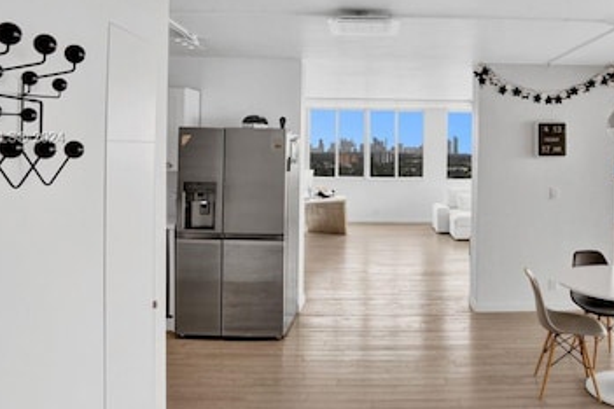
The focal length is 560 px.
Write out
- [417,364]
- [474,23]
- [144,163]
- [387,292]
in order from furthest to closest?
[387,292], [417,364], [474,23], [144,163]

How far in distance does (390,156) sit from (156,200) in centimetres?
975

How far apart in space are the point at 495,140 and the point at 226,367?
11.1ft

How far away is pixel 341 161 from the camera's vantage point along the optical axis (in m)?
12.2

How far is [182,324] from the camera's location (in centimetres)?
549

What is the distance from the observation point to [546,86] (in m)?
5.54

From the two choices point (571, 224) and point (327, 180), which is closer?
point (571, 224)

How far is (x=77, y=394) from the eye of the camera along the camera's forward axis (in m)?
2.08

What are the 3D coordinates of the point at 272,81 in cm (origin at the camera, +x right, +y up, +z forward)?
(-34, 127, 576)

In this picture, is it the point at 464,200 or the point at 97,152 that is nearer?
the point at 97,152

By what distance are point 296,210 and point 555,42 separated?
302cm

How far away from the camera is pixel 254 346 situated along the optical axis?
5168 mm

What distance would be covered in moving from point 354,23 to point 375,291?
3978mm

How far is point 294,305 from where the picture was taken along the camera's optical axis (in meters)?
5.86

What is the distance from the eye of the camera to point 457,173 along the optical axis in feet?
39.4

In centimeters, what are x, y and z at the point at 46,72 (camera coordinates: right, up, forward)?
(-77, 41, 181)

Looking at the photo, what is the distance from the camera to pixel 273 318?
5278mm

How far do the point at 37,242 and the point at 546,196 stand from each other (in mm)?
5110

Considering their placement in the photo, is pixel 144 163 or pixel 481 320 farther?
pixel 481 320

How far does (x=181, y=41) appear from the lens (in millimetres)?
4697

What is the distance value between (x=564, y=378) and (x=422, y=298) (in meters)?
2.46

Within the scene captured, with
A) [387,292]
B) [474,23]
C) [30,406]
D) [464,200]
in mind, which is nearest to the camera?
[30,406]

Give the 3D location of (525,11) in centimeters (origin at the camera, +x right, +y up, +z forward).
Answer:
(147, 130, 345)
